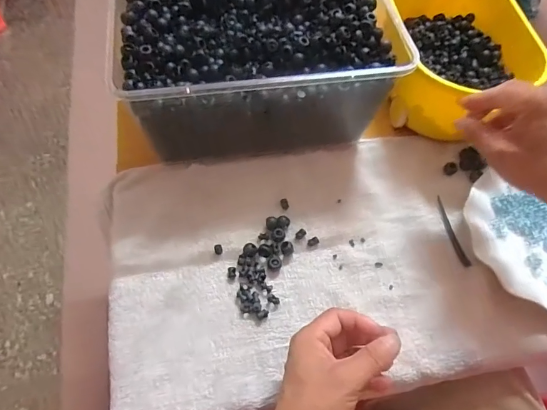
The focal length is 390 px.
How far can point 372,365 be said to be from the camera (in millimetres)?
305

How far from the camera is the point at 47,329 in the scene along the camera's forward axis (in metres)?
0.85

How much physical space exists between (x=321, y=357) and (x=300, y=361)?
17 mm

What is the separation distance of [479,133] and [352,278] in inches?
7.40

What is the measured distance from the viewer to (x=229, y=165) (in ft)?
1.64

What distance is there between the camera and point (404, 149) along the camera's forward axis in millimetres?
513

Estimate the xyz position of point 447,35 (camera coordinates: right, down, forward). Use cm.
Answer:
(23.8, -23.1, 55.3)

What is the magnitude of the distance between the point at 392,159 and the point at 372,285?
17.4cm

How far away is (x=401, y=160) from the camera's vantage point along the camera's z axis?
0.51m

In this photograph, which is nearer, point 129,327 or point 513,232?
point 129,327

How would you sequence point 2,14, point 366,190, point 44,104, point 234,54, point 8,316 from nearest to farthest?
point 234,54 → point 366,190 → point 8,316 → point 44,104 → point 2,14

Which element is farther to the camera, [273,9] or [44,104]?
[44,104]

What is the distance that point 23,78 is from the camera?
123.6 cm

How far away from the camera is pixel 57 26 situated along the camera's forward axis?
4.745 ft

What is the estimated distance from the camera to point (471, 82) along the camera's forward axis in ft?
1.63

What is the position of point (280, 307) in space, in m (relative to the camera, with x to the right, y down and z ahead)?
(0.007, 0.106, 0.403)

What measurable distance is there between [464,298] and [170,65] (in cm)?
39.3

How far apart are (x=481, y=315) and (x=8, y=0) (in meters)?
1.72

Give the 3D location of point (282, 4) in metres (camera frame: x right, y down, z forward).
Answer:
(0.011, -0.242, 0.484)

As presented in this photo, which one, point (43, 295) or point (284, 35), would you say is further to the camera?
point (43, 295)

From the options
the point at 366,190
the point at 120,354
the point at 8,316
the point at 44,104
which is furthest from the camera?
the point at 44,104

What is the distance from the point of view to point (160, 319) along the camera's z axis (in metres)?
0.39
